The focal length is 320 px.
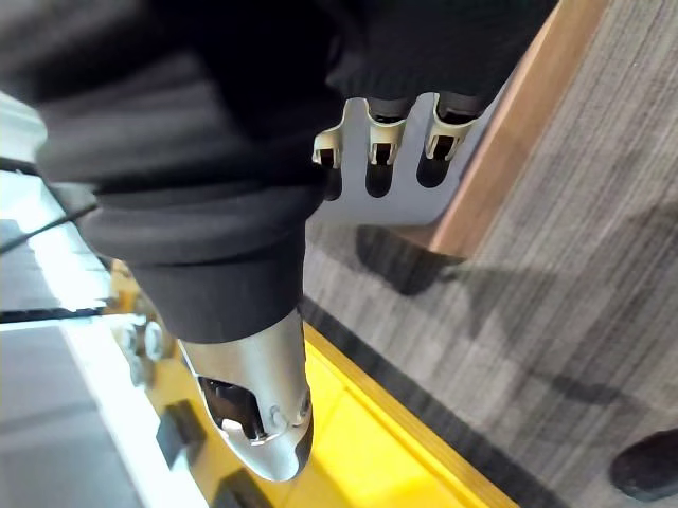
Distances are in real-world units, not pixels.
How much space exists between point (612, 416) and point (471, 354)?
0.204 meters

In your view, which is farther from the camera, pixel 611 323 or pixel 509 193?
pixel 509 193

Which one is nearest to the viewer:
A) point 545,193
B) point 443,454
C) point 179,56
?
point 179,56

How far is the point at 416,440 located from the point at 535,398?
23.6 cm

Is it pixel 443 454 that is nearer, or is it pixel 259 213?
pixel 259 213

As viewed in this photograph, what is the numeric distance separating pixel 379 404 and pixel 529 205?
403 mm

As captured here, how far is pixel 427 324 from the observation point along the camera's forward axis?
24.66 inches

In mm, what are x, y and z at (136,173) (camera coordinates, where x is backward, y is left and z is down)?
(-48, 29, -14)

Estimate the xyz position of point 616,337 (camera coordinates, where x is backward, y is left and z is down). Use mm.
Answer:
(-466, -415, 105)

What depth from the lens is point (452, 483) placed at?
39.3cm

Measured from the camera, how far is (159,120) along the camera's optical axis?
0.142 feet

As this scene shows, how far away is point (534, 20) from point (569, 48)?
23.70 inches

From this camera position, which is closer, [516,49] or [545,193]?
[516,49]

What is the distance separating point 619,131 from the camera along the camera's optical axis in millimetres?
468

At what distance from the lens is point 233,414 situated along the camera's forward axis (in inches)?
2.88

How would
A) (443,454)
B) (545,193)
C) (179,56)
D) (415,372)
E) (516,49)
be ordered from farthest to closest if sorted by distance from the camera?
(415,372)
(545,193)
(443,454)
(516,49)
(179,56)

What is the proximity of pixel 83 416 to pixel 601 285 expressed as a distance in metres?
1.228

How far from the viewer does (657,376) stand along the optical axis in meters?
0.437

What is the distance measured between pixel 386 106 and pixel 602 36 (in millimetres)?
597

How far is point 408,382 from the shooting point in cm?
64.5

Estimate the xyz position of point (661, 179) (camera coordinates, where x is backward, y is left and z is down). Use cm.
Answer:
(-44.0, -46.0, -12.0)

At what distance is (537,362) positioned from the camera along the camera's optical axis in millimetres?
521

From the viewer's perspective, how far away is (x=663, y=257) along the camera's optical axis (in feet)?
1.436
